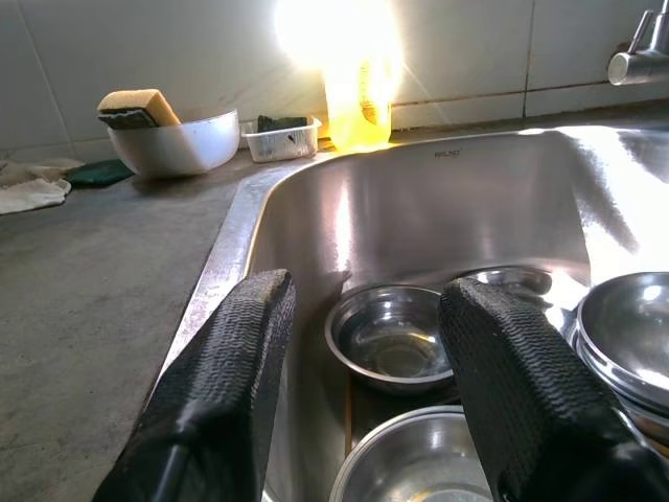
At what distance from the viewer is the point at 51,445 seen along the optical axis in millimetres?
141

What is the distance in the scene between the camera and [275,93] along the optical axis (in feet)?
1.713

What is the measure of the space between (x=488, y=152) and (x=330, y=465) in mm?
384

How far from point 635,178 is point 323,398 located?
40.7 cm

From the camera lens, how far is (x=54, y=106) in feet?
1.679

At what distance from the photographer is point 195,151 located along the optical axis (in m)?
0.429

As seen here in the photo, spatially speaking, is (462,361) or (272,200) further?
(272,200)

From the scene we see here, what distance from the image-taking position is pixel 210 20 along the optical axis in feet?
1.590

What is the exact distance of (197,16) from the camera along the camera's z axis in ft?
1.583

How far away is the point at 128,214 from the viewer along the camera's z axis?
36.3cm

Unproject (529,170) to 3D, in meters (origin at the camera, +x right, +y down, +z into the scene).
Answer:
(0.228, -0.094, 0.513)

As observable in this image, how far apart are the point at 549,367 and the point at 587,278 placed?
1.749ft

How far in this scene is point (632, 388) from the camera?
343 millimetres

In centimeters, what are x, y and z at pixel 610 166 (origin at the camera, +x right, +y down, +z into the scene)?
(30.4, -9.2, 47.5)

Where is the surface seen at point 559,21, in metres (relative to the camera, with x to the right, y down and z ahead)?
(0.265, -0.275, 0.512)

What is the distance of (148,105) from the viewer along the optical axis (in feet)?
1.284

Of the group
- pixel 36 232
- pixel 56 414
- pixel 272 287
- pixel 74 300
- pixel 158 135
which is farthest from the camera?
pixel 158 135

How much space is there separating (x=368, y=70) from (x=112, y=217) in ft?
0.962

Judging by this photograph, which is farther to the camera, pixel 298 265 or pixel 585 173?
pixel 585 173

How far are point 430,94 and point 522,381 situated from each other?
0.526 meters

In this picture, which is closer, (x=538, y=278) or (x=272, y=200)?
(x=272, y=200)

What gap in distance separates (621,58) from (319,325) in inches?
16.27

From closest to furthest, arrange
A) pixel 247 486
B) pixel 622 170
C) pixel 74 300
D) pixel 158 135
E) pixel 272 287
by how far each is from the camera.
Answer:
pixel 247 486
pixel 272 287
pixel 74 300
pixel 158 135
pixel 622 170
